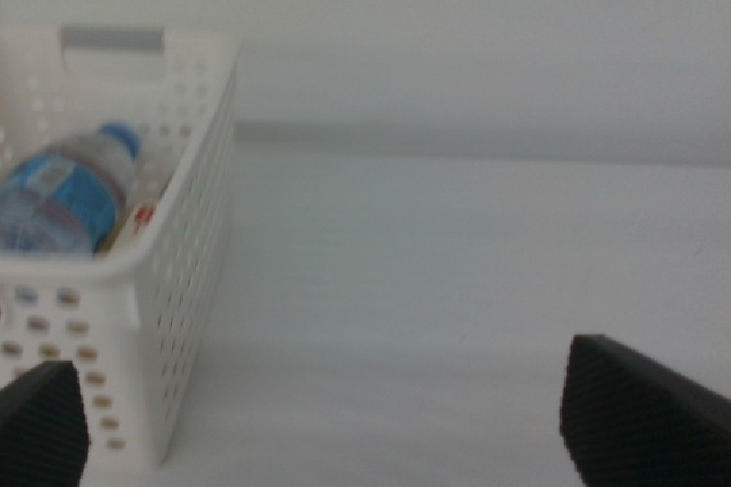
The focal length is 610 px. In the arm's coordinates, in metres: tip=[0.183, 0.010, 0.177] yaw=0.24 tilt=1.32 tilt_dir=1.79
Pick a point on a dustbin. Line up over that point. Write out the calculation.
Dustbin: pixel (183, 230)
Spot straight below the gripper: below the picture
Gap right in the picture ≈ -0.054 m
Gap up in the picture ≈ 0.165 m
Picture right, in the arm's axes = (cos(yaw), sin(yaw)) = (cos(0.24), sin(0.24)) = (0.971, 0.238)
Picture up, in the arm's axes = (-sin(yaw), cos(yaw)) = (-0.238, 0.971)
Move = gap right × picture right + gap up × picture up = -0.054 × (0.971, 0.238) + 0.165 × (-0.238, 0.971) = (-0.092, 0.147) m
Target = tip + move = (0.183, 0.010) + (-0.092, 0.147) = (0.091, 0.157) m
Distance to move = √((-0.092)² + 0.147²) = 0.173 m
Lined up already (within 0.02 m)? 0.173 ≥ 0.02, so no
